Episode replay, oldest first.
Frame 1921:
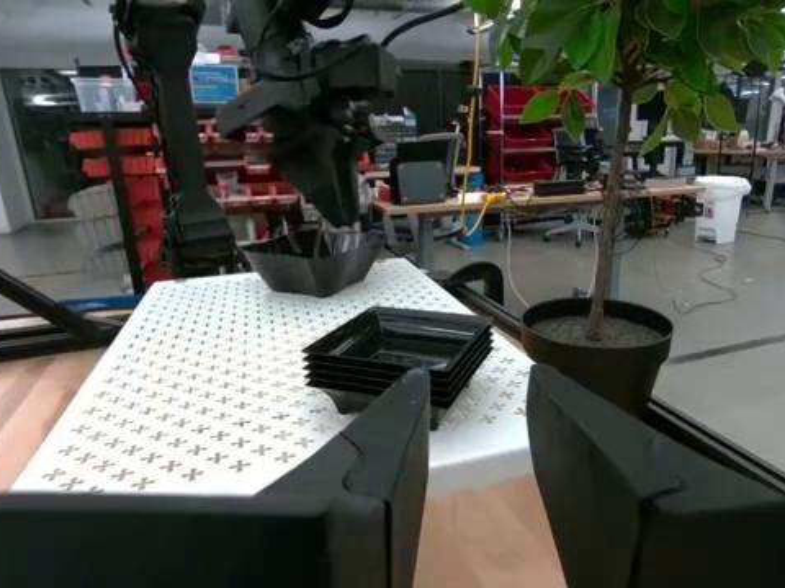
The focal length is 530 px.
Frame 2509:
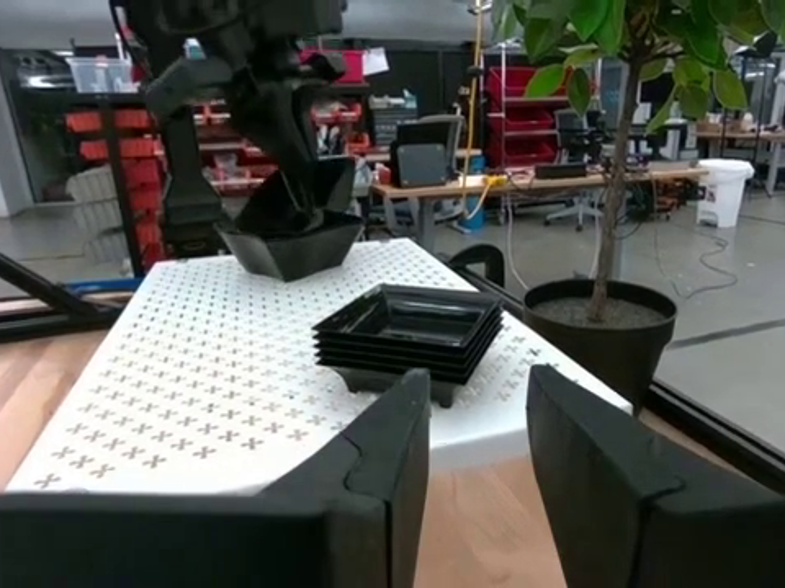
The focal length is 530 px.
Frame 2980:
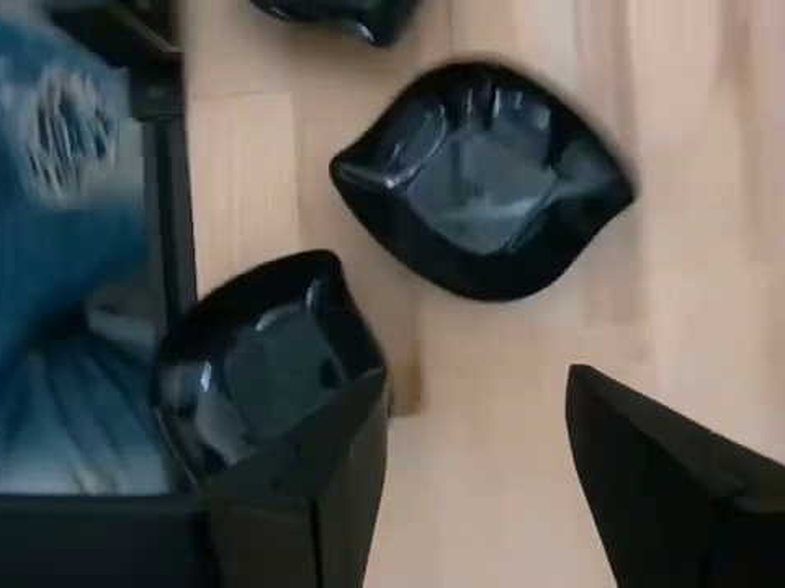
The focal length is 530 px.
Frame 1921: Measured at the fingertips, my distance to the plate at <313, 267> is 277 mm.
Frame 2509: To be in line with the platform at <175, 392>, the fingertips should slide 116 mm left.
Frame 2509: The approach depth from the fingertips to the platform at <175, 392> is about 100 mm.
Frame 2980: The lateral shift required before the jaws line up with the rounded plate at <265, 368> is 69 mm left.
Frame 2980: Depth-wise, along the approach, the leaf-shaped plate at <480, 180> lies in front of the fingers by 95 mm.
